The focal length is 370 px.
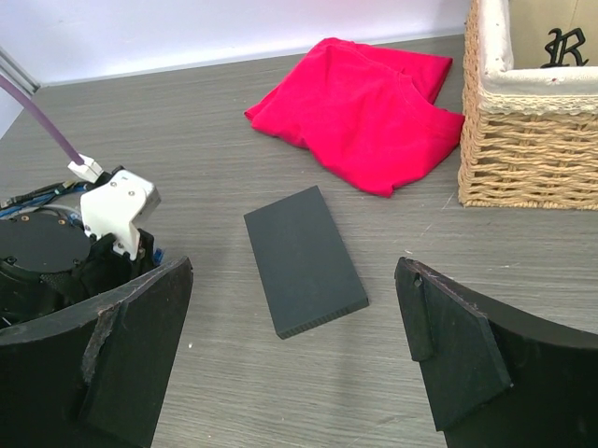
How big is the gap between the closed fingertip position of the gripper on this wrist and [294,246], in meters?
0.266

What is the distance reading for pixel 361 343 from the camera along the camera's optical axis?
1.201 feet

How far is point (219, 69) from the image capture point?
0.677 metres

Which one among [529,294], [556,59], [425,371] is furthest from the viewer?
[556,59]

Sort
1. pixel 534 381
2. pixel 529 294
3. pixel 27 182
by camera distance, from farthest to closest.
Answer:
pixel 27 182, pixel 529 294, pixel 534 381

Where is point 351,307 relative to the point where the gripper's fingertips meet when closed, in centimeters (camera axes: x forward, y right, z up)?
(22.3, 5.5, -6.7)

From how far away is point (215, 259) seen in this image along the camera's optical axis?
460 mm

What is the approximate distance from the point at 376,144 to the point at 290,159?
12.2cm

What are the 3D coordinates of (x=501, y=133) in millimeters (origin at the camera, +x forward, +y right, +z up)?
(312, 173, 77)

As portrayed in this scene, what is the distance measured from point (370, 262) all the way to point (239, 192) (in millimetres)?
209

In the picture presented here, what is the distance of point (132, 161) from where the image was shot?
1.973 ft

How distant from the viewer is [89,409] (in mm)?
76

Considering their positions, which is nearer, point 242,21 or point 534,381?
point 534,381

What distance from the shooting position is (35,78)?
852mm

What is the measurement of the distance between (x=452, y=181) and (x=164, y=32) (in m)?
0.599

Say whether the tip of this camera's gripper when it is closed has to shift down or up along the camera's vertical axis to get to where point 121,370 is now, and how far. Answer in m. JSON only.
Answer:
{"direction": "down", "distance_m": 0.018}

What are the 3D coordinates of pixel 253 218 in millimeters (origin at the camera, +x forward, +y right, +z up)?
(448, -57, 6)

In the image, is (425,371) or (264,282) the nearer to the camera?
(425,371)

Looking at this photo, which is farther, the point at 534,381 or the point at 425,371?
the point at 425,371

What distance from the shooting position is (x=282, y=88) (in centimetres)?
52.5

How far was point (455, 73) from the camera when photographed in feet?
1.715

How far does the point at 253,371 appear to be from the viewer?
378mm

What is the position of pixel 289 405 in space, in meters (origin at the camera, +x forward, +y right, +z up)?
(0.353, -0.011, -0.177)

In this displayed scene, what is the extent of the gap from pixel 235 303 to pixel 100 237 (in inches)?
6.50

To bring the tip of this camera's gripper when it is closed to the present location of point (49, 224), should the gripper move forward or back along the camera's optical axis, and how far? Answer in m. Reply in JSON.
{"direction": "forward", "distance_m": 0.111}

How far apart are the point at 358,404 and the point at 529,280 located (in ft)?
0.675

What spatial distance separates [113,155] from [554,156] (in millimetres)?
626
